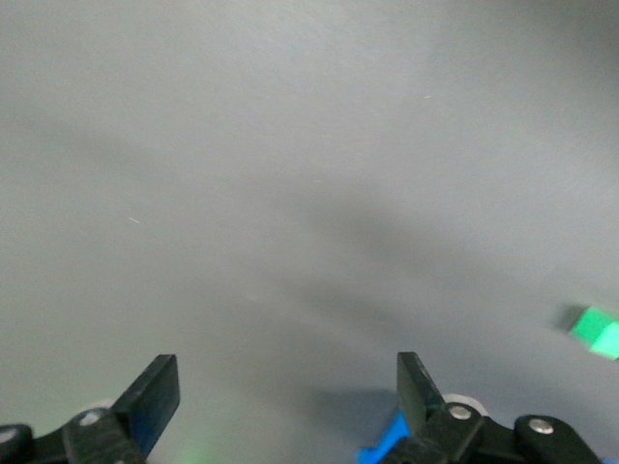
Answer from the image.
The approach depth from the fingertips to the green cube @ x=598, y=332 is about 24 centimeters.
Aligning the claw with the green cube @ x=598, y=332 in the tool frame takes 33 centimeters to the right and 7 centimeters down.
